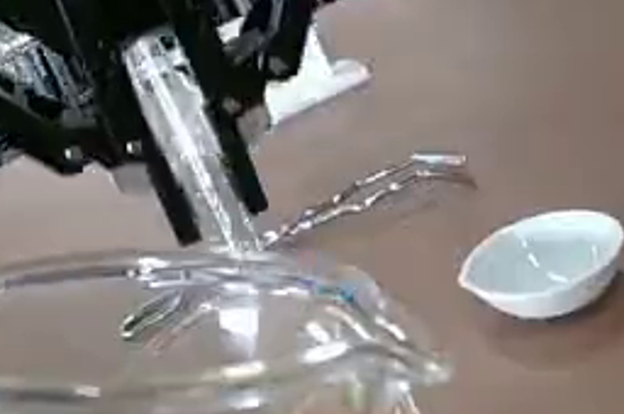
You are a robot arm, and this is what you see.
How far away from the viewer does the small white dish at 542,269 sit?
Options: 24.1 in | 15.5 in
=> 15.5 in
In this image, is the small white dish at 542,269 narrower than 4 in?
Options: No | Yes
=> Yes
